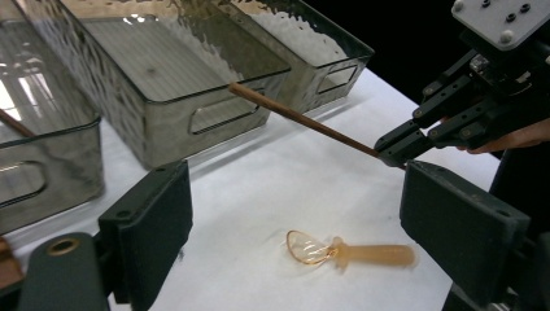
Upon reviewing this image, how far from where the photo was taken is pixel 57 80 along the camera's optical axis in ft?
0.662

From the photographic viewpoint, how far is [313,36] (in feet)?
1.492

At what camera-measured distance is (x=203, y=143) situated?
262 millimetres

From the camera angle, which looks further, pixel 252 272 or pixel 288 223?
pixel 288 223

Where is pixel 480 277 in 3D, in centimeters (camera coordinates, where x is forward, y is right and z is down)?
(6.8, 5.0, 3.0)

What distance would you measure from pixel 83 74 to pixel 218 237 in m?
0.195

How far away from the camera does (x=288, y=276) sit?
0.218 meters

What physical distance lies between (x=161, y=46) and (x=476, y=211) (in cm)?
39.3

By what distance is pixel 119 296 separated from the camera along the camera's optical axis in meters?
0.068

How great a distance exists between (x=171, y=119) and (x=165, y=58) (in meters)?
0.183

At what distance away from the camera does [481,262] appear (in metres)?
0.068

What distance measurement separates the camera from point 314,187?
29.1 centimetres

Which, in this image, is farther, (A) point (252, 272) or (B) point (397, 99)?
(B) point (397, 99)

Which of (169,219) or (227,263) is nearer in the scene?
(169,219)

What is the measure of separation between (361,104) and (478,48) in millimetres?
243

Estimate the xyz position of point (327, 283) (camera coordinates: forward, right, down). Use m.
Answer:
(0.224, 0.042, 0.102)

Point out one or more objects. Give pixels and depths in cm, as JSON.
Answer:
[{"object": "spoon", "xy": [350, 252], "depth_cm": 24.0}]

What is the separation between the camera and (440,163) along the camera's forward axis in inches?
15.85
